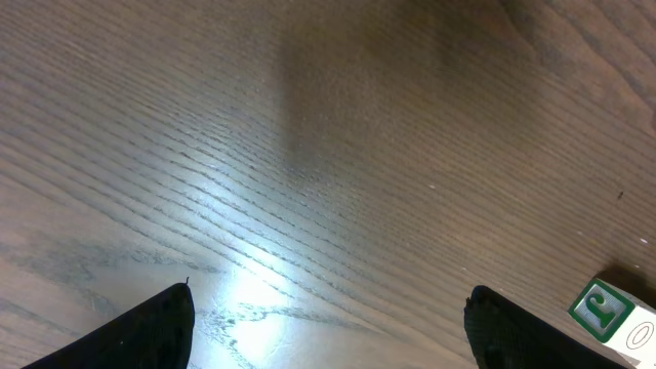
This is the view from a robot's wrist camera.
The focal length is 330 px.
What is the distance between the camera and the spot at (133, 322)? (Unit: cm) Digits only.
6.9
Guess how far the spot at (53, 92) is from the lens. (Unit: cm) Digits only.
16.1
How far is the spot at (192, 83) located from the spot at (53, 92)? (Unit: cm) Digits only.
6.7
